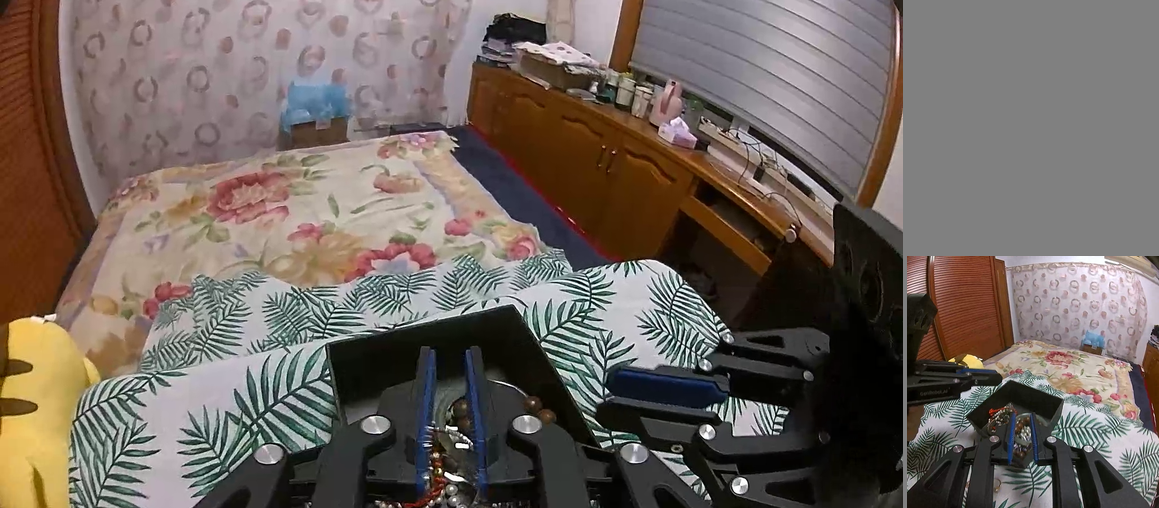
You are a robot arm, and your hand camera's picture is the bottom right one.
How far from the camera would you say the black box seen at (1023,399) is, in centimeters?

Approximately 25.7 centimeters.

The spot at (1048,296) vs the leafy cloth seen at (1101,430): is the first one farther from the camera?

Yes.

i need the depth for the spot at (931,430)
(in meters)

Approximately 0.205 meters.

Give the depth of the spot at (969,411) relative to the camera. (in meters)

Approximately 0.262 meters.

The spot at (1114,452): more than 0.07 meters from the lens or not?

Yes.

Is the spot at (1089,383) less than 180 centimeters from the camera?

Yes.

